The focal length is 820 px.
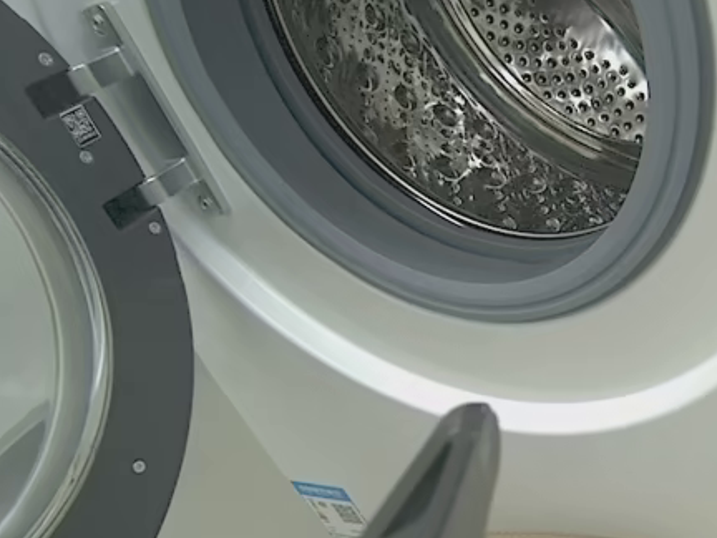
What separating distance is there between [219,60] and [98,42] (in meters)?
0.07

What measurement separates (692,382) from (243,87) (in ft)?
1.01

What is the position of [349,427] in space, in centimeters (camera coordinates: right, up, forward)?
(-0.7, -11.3, 61.0)

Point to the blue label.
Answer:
(327, 507)

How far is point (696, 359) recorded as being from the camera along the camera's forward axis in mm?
411

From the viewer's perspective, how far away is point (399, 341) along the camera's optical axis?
0.55 meters

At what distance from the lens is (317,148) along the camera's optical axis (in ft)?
1.81

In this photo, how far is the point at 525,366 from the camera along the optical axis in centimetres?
49.8

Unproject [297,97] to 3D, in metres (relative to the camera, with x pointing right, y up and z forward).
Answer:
(-0.034, 0.104, 0.546)

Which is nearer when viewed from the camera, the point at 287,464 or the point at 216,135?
the point at 216,135

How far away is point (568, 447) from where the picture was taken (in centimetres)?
48.5

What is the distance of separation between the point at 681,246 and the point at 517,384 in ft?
0.53

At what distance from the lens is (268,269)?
578 millimetres

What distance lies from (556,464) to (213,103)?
291 millimetres

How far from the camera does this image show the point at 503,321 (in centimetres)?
48.4

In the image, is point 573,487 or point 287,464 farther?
point 287,464

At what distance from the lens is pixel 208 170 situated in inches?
21.64
